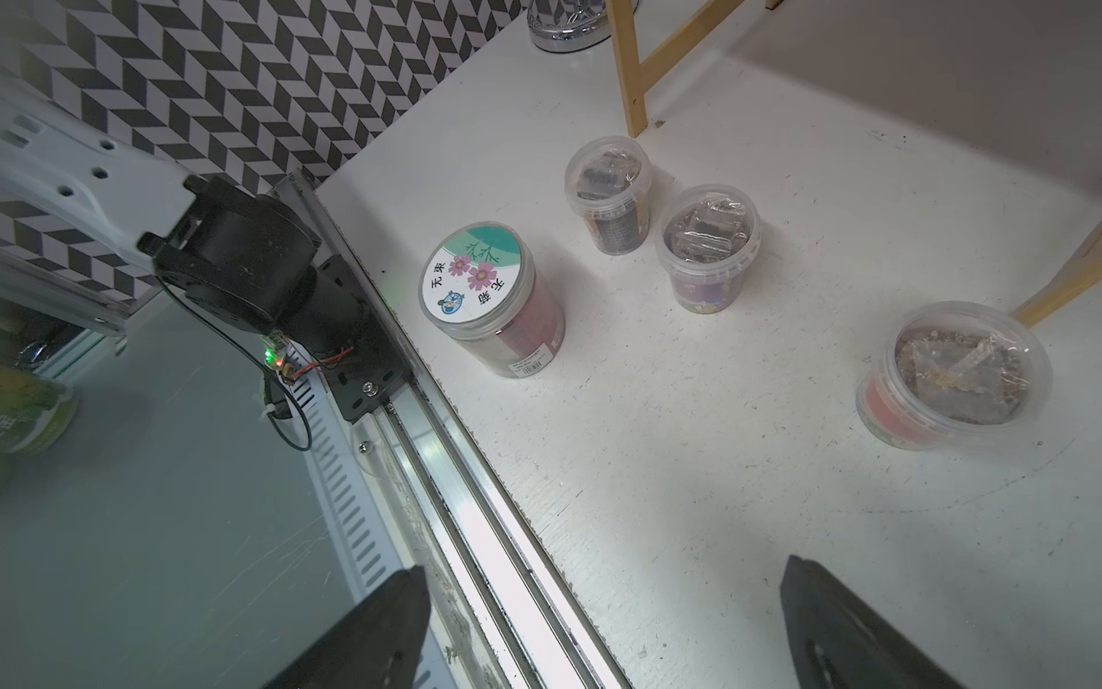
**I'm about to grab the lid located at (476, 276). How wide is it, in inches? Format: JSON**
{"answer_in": 3.0}

